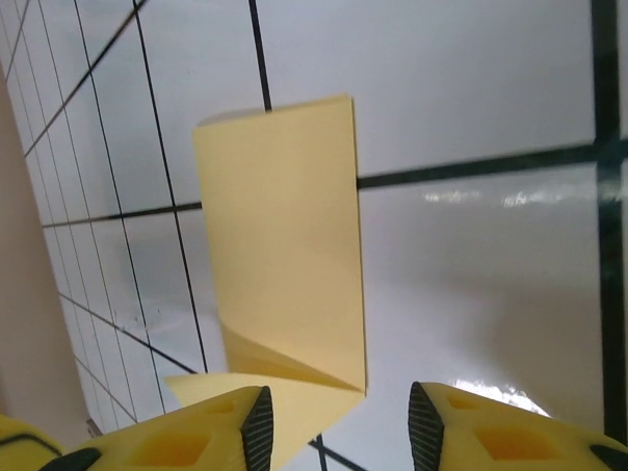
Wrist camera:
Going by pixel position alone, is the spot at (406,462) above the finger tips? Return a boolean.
false
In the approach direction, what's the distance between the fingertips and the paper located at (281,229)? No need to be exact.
approximately 3 inches
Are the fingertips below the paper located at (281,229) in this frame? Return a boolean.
true
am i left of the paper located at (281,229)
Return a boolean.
false
